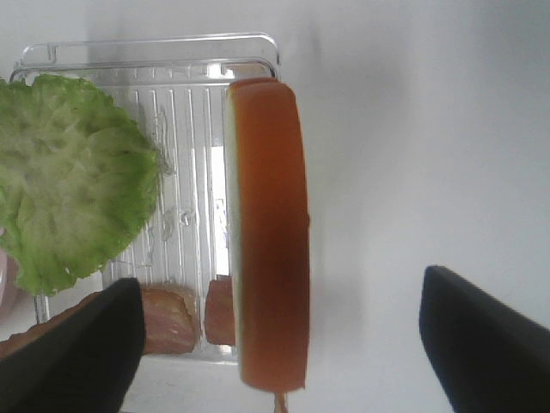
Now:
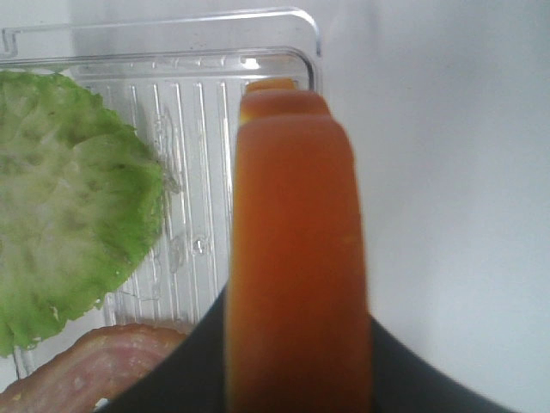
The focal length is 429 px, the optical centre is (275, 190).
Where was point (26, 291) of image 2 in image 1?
[48, 248]
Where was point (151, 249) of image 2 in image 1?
[146, 223]
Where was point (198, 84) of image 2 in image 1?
[188, 90]
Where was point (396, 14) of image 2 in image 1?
[332, 39]
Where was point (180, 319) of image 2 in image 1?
[169, 281]
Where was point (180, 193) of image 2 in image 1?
[172, 175]
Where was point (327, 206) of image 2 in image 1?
[279, 123]
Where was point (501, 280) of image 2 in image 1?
[414, 232]
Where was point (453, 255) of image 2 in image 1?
[379, 214]
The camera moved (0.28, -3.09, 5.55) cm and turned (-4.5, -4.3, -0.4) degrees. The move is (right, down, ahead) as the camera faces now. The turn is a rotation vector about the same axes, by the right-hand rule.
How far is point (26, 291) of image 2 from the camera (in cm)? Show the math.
Same point in image 1: (48, 248)
Lens distortion: small
Without the rotation = (48, 248) rotated by (4.5, 4.3, 0.4) degrees = (89, 211)
Disparity in y = 211 − 291 = -80 px
Pixels from centre = 211 − 190 = 21 px
Depth = (focal length × move down − pixels from centre × move ahead) ÷ disparity = (429 × (-3.09) − 21 × 5.55) ÷ (-80) = (-1325.61 − 116.55) ÷ (-80) = -1442.16 ÷ (-80) = 18.0 cm
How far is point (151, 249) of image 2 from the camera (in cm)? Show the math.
Same point in image 1: (146, 223)
Lens distortion: small
Without the rotation = (146, 223) rotated by (4.5, 4.3, 0.4) degrees = (181, 188)
Disparity in y = 188 − 249 = -61 px
Pixels from centre = 188 − 190 = -2 px
Depth = (focal length × move down − pixels from centre × move ahead) ÷ disparity = (429 × (-3.09) − (-2) × 5.55) ÷ (-61) = (-1325.61 − (-11.1)) ÷ (-61) = -1314.51 ÷ (-61) = 21.5 cm
